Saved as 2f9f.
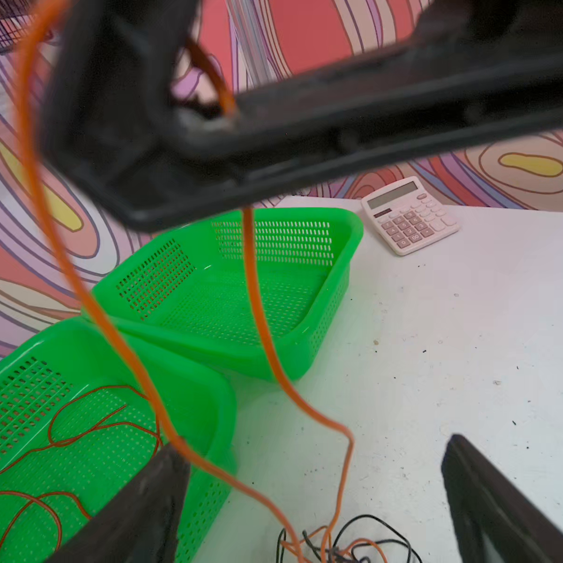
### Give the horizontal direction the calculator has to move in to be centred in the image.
left

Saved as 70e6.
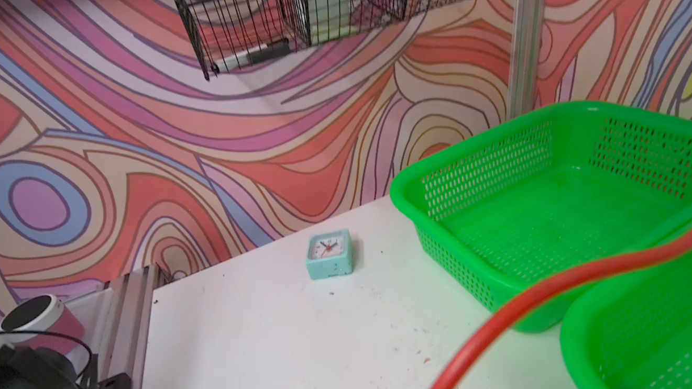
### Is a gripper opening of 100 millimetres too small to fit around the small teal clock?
nope

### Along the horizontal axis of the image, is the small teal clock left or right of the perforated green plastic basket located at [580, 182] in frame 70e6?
left

